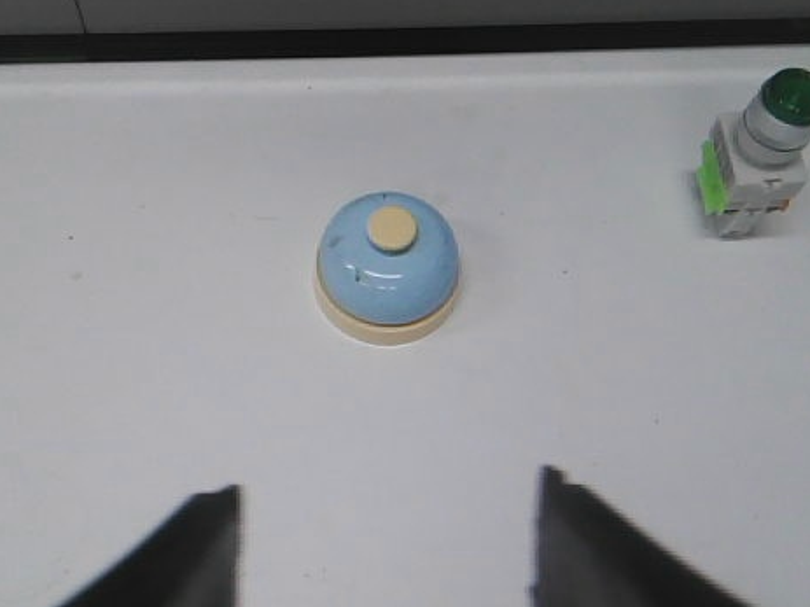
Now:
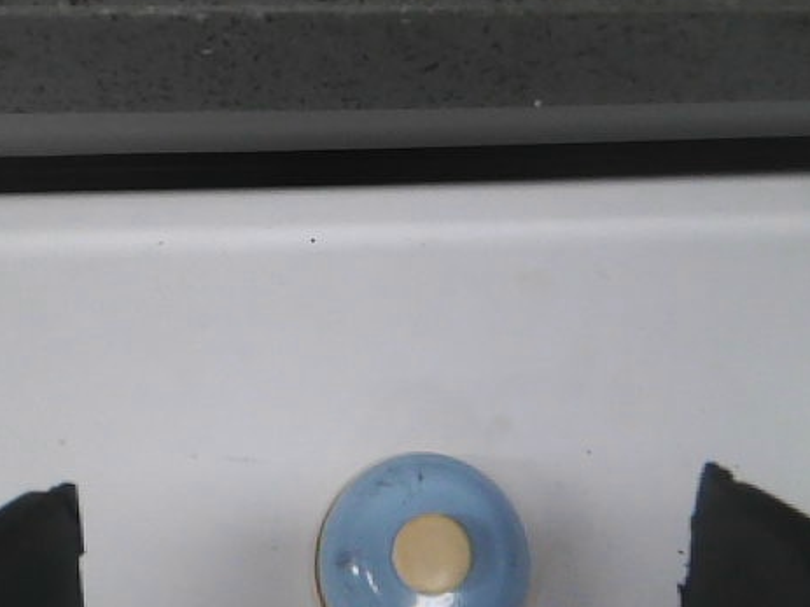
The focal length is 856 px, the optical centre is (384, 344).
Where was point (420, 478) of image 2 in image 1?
[384, 196]
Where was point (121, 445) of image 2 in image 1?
[182, 206]
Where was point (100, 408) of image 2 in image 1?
[167, 184]
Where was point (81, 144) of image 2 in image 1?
[153, 18]
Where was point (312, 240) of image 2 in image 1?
[309, 88]
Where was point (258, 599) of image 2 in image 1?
[277, 296]
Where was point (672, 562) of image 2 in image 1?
[557, 278]
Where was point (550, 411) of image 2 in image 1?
[475, 189]
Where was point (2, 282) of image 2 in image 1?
[98, 110]
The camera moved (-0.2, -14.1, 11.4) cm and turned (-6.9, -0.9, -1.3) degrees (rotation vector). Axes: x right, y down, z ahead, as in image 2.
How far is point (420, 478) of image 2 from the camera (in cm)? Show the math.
Same point in image 1: (384, 196)
Lens distortion: small
With the camera's turn undone = (384, 196) rotated by (6.9, 0.9, 1.3) degrees = (402, 87)
Shift in y = 87 - 478 = -391 px
Pixels from centre = 87 - 344 = -257 px
Depth = (focal length · move down - pixels from centre · move ahead) / shift = (856 · (-14.1) - (-257) · 11.4) / (-391) = (-12069.6 - (-2929.8)) / (-391) = -9139.8 / (-391) = 23.4 cm
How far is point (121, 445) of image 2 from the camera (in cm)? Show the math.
Same point in image 1: (182, 206)
Lens distortion: small
With the camera's turn undone = (182, 206) rotated by (6.9, 0.9, 1.3) degrees = (195, 94)
Shift in y = 94 - 445 = -351 px
Pixels from centre = 94 - 344 = -250 px
Depth = (focal length · move down - pixels from centre · move ahead) / shift = (856 · (-14.1) - (-250) · 11.4) / (-351) = (-12069.6 - (-2850)) / (-351) = -9219.6 / (-351) = 26.3 cm
